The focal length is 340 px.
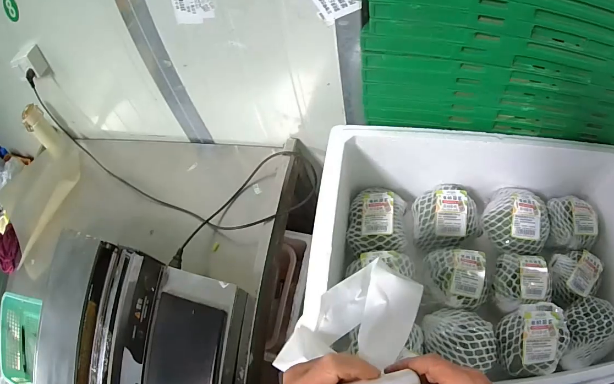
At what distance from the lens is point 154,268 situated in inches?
21.98

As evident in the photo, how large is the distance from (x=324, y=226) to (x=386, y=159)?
0.186 m

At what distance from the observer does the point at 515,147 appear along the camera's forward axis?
1.611 feet

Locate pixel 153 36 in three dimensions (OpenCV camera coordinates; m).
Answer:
(-0.325, -0.288, 0.569)

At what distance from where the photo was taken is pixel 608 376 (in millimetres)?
255

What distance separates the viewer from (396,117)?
1.832 feet

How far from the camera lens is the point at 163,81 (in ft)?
2.266

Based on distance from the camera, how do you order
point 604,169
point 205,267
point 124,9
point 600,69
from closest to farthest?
point 600,69, point 604,169, point 124,9, point 205,267

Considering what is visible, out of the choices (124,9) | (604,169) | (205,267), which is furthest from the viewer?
(205,267)

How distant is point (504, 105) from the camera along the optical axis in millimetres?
469

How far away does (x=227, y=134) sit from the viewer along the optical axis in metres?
0.809

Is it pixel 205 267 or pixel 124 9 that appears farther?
pixel 205 267

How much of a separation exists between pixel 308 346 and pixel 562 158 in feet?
1.752

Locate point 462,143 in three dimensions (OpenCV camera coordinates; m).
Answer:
(0.252, -0.080, 0.506)

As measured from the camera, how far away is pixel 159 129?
0.869m

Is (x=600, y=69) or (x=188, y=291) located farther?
(x=188, y=291)

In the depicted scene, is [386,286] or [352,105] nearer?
[386,286]

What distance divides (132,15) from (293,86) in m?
0.368

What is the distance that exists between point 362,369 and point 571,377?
0.942 ft

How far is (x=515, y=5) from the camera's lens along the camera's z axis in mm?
326

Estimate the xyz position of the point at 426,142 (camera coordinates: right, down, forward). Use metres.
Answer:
(0.193, -0.081, 0.521)

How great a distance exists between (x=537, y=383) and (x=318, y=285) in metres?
0.303

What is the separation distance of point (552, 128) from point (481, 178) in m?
0.166
